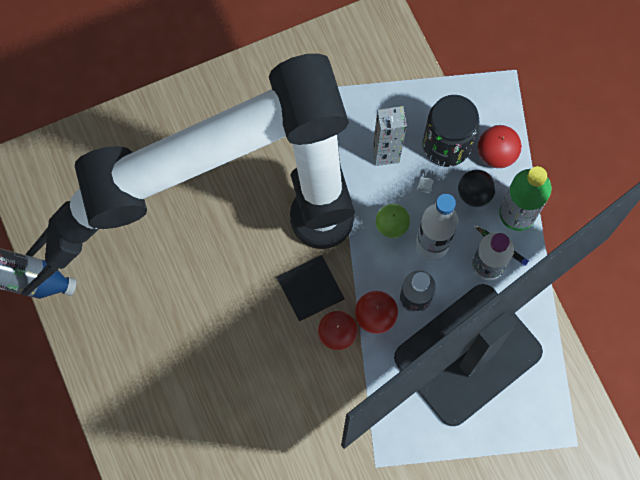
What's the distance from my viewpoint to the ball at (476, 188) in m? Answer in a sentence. The ball at (476, 188) is at a depth of 2.11 metres.
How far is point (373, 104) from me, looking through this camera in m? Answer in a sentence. Measured from the camera, point (373, 104) is 2.23 metres away.
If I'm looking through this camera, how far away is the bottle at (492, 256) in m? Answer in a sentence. Measured from the camera, the bottle at (492, 256) is 2.03 metres away.
